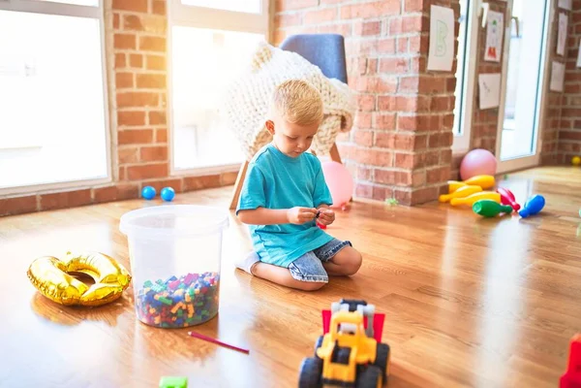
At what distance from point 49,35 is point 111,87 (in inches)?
13.2

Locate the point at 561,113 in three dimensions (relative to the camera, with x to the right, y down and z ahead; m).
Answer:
(2.18, -0.64, 4.43)

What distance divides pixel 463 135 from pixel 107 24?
2.16 meters

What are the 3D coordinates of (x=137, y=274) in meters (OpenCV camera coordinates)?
(-0.36, 0.19, 1.29)

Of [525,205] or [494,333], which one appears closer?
[494,333]

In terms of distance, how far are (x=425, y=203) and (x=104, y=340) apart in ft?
6.23

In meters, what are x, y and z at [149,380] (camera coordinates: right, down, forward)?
(-0.27, 0.35, 1.04)

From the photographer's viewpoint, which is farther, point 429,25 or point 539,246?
point 429,25

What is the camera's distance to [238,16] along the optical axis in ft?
9.91

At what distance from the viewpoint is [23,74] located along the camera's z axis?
238cm

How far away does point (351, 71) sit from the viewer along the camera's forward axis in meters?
2.84

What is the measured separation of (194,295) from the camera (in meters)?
1.27

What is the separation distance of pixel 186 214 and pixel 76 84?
1.43 metres

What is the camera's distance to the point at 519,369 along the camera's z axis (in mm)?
1104

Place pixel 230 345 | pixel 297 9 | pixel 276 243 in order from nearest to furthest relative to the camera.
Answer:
pixel 230 345 → pixel 276 243 → pixel 297 9

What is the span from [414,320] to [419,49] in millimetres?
1571

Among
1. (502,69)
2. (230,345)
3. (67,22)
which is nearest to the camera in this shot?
(230,345)

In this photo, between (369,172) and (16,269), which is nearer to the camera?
(16,269)

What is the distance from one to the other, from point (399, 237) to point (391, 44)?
40.5 inches

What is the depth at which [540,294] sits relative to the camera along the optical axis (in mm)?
1519

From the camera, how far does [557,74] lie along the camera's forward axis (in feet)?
14.0

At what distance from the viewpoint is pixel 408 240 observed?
2.06m

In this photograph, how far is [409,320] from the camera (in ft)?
4.37
